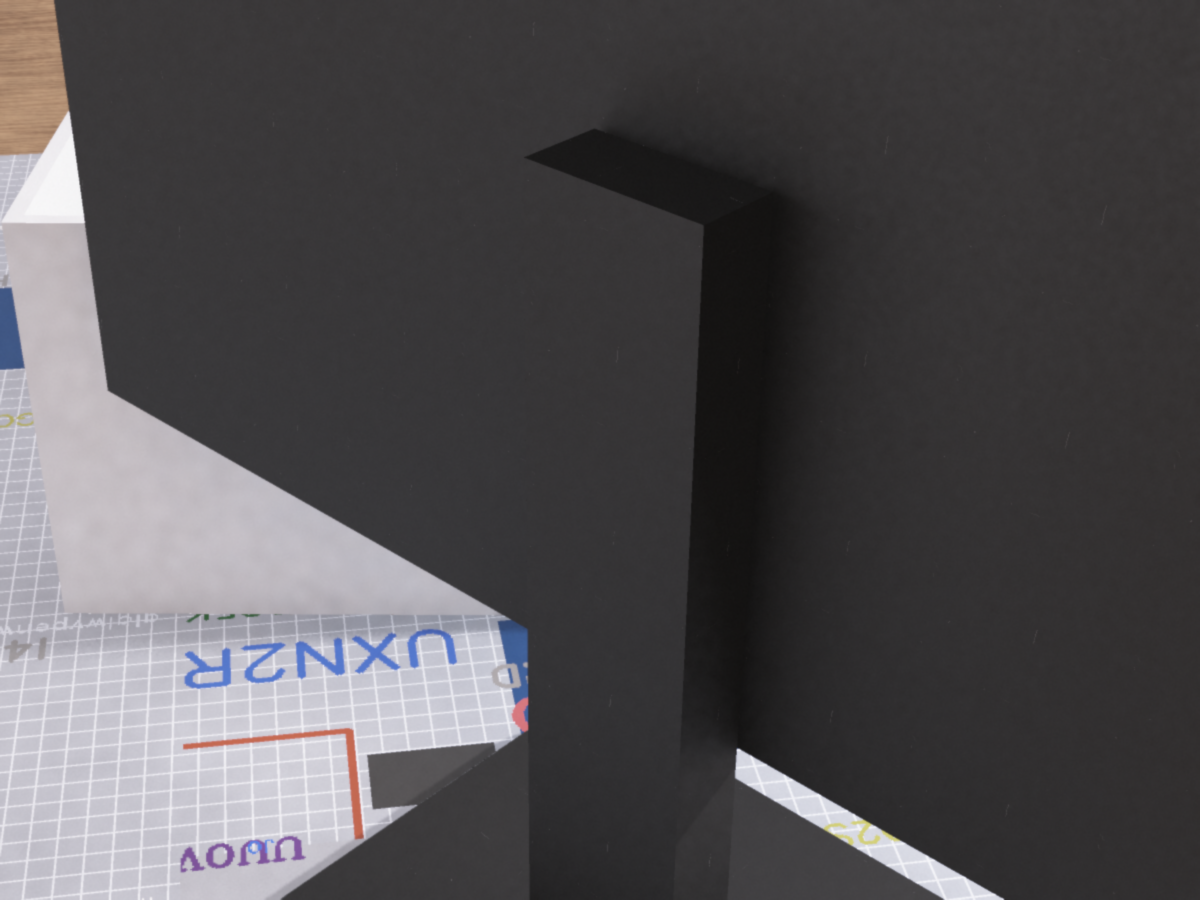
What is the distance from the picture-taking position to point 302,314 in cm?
59.0

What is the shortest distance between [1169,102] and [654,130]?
0.439 ft

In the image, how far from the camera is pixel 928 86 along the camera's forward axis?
15.84 inches

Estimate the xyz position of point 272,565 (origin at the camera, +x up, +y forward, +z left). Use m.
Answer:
(-0.045, 0.757, 0.128)

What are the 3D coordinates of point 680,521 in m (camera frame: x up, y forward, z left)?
(-0.017, 0.468, -0.020)

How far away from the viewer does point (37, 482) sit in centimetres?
85.0

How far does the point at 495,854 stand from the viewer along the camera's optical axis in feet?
2.10

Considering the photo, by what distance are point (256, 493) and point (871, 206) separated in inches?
14.77

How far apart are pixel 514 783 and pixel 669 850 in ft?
0.51

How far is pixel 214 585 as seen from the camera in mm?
762

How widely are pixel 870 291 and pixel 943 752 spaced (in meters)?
0.12

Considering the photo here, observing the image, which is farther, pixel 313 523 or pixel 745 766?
pixel 313 523

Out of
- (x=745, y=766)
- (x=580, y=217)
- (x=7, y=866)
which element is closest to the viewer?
(x=580, y=217)

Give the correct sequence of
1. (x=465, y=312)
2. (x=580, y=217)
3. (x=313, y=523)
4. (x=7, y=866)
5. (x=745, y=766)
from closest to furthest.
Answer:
(x=580, y=217) < (x=465, y=312) < (x=7, y=866) < (x=745, y=766) < (x=313, y=523)

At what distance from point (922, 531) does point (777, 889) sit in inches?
8.52

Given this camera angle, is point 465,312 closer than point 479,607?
Yes

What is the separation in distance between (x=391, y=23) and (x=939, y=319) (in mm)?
177

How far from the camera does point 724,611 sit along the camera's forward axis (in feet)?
1.62

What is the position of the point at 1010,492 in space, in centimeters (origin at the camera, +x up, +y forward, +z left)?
(-0.9, 42.9, -9.1)

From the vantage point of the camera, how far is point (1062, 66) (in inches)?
14.92

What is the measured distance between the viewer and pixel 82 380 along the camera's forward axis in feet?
2.34

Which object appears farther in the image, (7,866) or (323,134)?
(7,866)

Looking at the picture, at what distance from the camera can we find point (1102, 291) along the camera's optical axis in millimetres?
393
